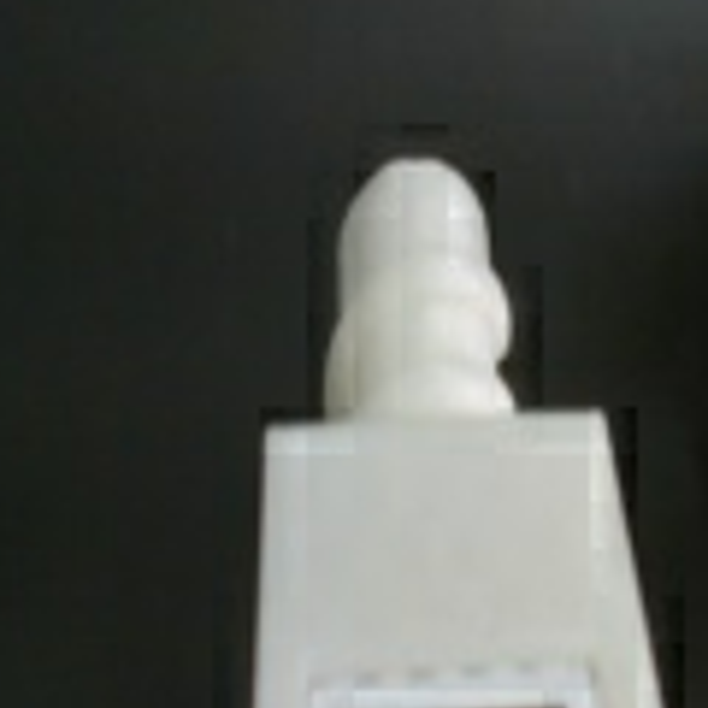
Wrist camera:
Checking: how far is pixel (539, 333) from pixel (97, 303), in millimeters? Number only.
96
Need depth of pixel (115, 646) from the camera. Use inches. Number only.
7.7
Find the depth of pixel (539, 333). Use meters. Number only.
0.209
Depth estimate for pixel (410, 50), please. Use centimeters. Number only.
20.9
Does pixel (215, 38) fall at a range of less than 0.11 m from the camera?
No.
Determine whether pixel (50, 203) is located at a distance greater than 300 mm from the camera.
No.
